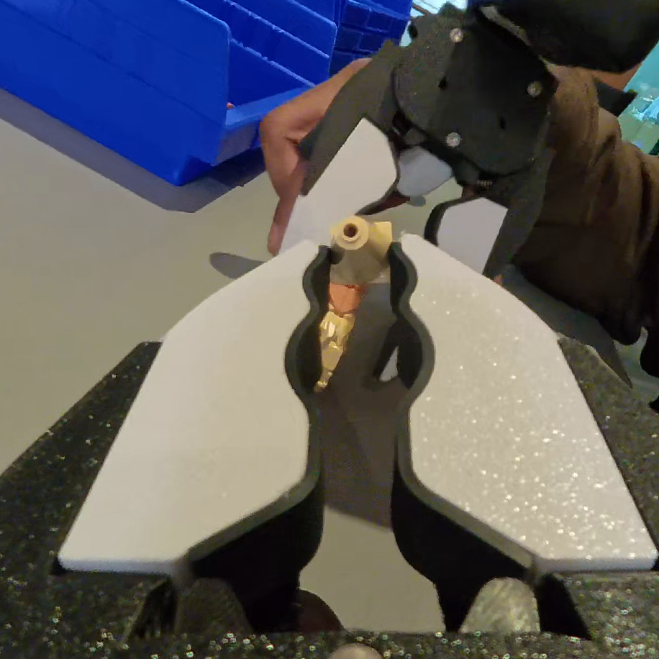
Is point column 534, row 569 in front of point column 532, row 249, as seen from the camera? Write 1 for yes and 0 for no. 1
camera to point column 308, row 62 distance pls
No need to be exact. 47 cm
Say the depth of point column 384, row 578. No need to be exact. 20 cm
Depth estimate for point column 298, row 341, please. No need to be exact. 10 cm
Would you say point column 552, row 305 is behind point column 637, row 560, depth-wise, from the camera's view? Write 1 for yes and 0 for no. 1
